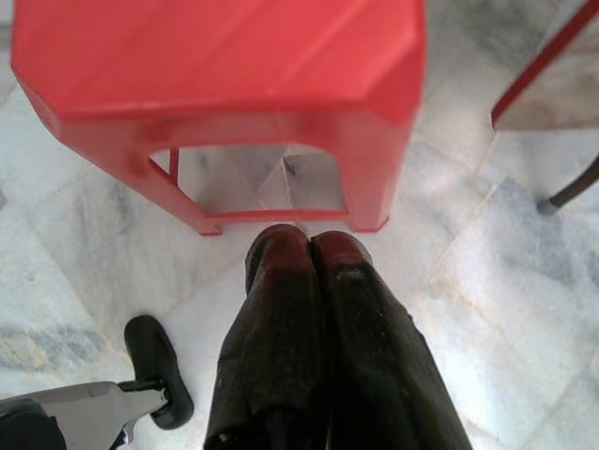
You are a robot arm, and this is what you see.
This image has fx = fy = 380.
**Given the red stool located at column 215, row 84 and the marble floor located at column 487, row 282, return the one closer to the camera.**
The red stool

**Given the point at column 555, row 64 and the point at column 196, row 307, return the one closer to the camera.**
The point at column 555, row 64

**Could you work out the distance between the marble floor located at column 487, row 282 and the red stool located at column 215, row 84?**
56.5 centimetres

